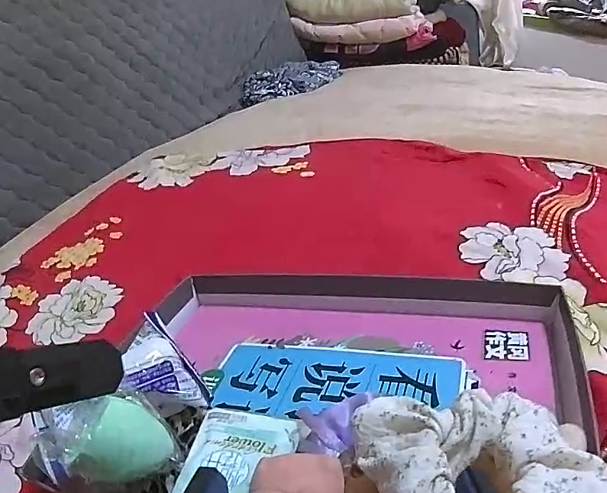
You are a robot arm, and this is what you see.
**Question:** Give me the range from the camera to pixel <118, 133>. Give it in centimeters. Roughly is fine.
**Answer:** The camera is 92cm from pixel <118, 133>.

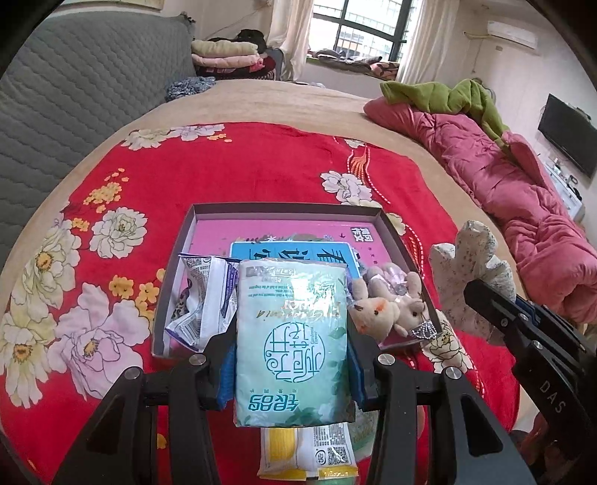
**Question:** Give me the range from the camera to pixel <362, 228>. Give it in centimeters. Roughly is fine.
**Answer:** The camera is 36cm from pixel <362, 228>.

